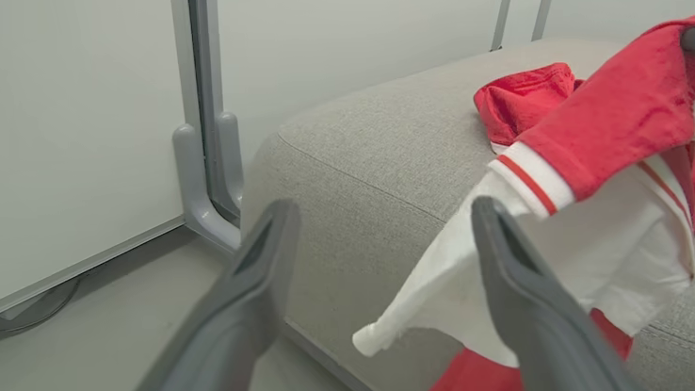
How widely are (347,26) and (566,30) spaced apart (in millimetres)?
762

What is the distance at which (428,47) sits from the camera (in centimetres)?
121.1

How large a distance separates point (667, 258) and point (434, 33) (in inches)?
43.88

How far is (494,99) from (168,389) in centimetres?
45.3

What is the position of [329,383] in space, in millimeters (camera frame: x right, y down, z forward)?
(-23, 259, 647)

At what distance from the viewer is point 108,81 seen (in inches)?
25.52

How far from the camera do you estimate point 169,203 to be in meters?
0.805

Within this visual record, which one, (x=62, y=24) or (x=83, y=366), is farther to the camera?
(x=83, y=366)

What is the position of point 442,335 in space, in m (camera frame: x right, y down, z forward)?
(0.083, 0.122, 0.396)

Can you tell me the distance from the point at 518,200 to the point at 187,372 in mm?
133

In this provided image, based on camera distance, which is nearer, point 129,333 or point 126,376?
point 126,376

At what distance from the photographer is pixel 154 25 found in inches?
26.07

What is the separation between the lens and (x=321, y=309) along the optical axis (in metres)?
0.514

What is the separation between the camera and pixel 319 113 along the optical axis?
1.838 ft

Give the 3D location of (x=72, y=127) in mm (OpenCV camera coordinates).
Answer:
(-360, -90, 637)

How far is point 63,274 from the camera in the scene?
711mm

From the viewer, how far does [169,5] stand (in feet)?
2.184

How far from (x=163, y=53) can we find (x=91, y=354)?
0.439 m

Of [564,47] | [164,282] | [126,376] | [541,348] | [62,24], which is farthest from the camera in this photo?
[564,47]

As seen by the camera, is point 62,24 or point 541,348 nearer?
point 541,348

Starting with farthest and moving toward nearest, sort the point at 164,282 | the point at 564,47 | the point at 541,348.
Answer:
the point at 564,47, the point at 164,282, the point at 541,348

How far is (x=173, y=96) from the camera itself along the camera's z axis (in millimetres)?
732

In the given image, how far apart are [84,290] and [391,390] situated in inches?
22.20
